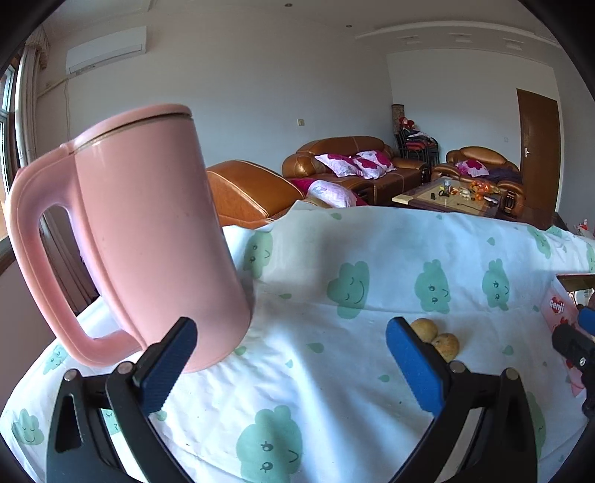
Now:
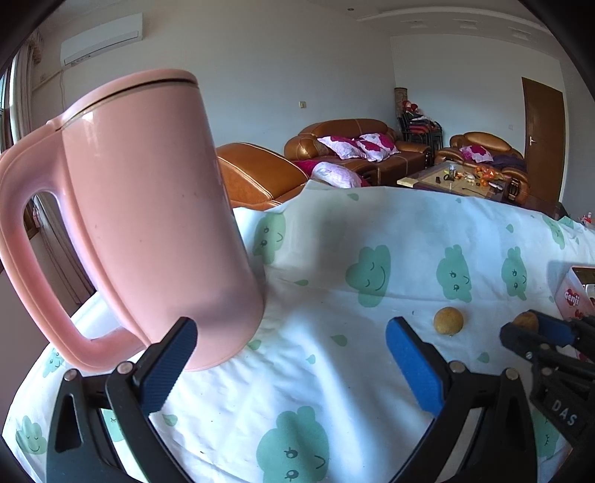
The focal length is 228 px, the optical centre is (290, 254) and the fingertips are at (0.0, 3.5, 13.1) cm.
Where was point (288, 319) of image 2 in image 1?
[270, 328]
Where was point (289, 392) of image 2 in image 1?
[268, 392]
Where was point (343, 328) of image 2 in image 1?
[321, 337]
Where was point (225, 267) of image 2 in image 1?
[215, 279]
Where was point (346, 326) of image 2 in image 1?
[324, 335]
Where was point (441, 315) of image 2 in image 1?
[415, 326]
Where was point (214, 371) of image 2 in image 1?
[202, 373]
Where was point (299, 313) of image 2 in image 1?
[281, 324]
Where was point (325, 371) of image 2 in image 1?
[301, 374]
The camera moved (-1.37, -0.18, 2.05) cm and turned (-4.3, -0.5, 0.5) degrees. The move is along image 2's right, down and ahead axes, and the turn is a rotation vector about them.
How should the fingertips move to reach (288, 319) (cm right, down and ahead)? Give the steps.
In image 1: (270, 328)
Lens distortion: small
Without the rotation = (270, 328) rotated by (4.3, 0.5, -0.5) degrees = (273, 310)
Parallax in x = 273 − 288 = -15 px
Pixels from centre = 273 − 290 = -17 px
Depth = (focal length × move right − pixels from centre × move ahead) ÷ parallax = (228 × (-1.37) − (-17) × 2.05) ÷ (-15) = (-312.36 − (-34.85)) ÷ (-15) = -277.51 ÷ (-15) = 18.5 cm
Right of the camera = (x − centre x) × depth ÷ focal length = (288 − 290) × 18.5 ÷ 228 = -0.2 cm
Down from the camera = (y − centre y) × depth ÷ focal length = (319 − 254) × 18.5 ÷ 228 = 5.3 cm
From the fingertips = (right, down, depth) − fingertips = (-0.2, 5.3, 18.5) − (0.0, 3.5, 13.1) = (-0.2, 1.8, 5.4) cm
Is that point where the fingertips would close? no
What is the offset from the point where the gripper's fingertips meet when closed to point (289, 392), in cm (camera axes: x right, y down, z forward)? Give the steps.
In image 1: (268, 392)
Lens distortion: large, but it mostly cancels out here
Without the rotation = (268, 392) rotated by (4.3, 0.5, -0.5) degrees = (272, 370)
Parallax in y = 370 − 392 = -22 px
Pixels from centre = 370 − 254 = 116 px
Depth = (focal length × move down − pixels from centre × move ahead) ÷ parallax = (228 × (-0.18) − 116 × 2.05) ÷ (-22) = (-41.04 − 237.8) ÷ (-22) = -278.84 ÷ (-22) = 12.7 cm
Right of the camera ≈ -0.1 cm
Down from the camera ≈ 8.8 cm
From the fingertips = (right, down, depth) − fingertips = (-0.1, 8.8, 12.7) − (0.0, 3.5, 13.1) = (-0.1, 5.3, -0.4) cm
Is that point where the fingertips would close? no
